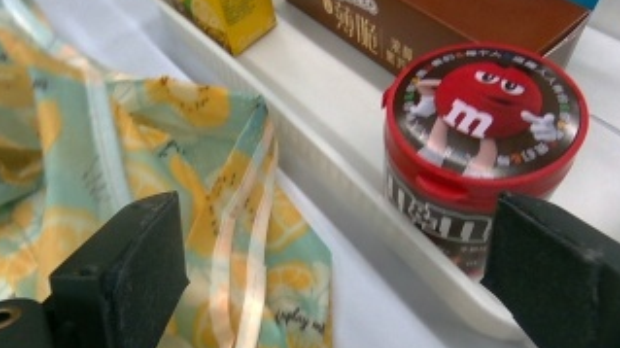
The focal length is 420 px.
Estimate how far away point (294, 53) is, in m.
0.277
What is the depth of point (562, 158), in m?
0.128
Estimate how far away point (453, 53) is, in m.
0.156
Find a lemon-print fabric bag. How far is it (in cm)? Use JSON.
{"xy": [16, 98], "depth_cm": 19.9}
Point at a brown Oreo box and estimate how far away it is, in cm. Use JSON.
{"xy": [403, 14], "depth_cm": 21.1}
